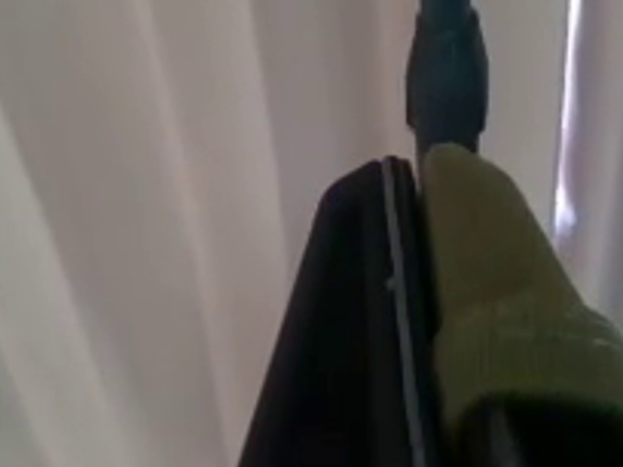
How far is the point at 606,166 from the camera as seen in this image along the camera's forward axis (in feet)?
2.179

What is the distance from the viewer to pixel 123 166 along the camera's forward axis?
63.5 cm

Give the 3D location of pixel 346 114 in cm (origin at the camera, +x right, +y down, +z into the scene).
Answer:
(2.3, -7.7, 65.0)

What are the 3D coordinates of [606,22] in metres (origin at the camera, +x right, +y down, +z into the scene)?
(0.174, -0.124, 0.585)

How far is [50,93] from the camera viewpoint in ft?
1.953

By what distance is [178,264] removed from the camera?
69.9 centimetres

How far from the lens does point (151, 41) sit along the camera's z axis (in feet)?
1.863

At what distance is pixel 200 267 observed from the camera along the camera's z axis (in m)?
0.703

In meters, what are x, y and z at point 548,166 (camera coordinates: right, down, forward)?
(0.157, -0.044, 0.659)

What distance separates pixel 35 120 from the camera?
61.0 cm

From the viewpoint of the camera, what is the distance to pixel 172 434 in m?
0.856

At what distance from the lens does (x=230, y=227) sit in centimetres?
68.3
